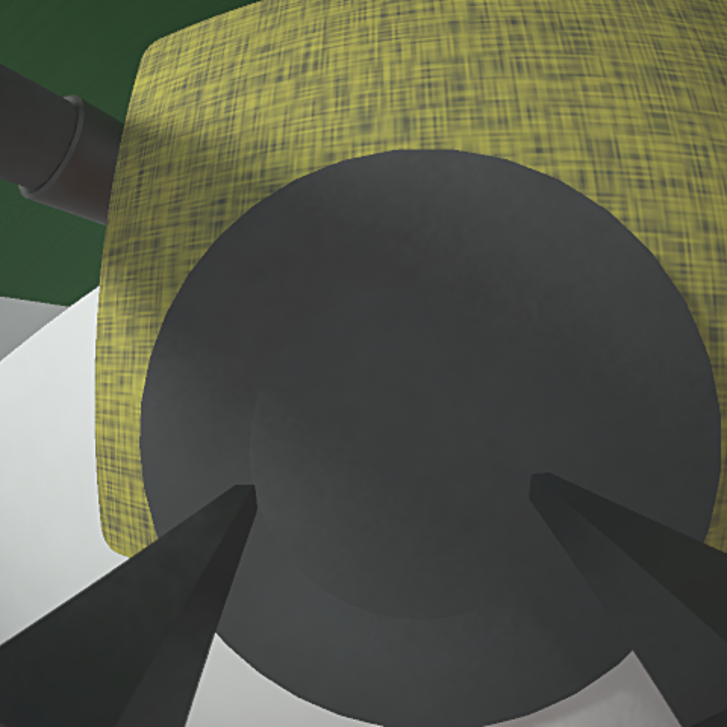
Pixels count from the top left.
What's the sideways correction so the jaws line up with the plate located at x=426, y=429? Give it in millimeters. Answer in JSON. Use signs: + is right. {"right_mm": 19}
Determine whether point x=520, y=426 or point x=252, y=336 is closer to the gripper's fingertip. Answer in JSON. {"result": "point x=520, y=426"}
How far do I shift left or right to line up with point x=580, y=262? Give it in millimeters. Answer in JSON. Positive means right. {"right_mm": 79}
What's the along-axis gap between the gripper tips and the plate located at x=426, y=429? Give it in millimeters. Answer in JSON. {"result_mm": 67}
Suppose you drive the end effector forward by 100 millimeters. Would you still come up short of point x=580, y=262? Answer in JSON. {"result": false}
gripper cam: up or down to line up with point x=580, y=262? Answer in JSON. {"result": "up"}
